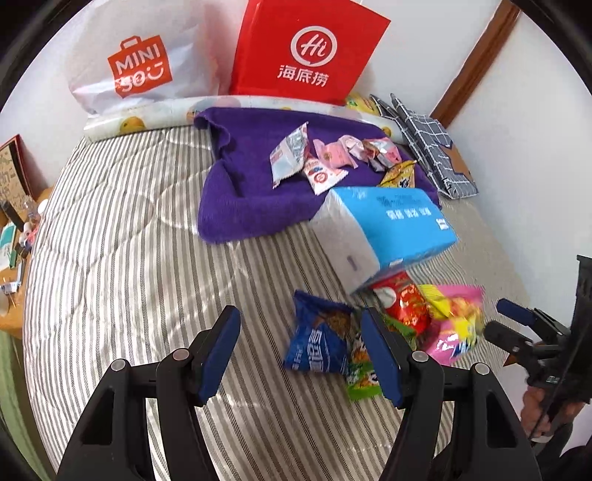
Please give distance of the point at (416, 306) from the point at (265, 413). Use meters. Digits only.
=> 0.161
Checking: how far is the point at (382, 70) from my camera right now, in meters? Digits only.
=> 0.436
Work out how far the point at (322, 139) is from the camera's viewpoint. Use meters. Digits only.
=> 0.351
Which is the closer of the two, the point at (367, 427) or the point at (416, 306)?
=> point at (367, 427)
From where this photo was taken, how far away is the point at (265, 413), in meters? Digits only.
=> 0.133
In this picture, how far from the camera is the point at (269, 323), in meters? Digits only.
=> 0.174
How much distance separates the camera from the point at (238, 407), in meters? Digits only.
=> 0.130
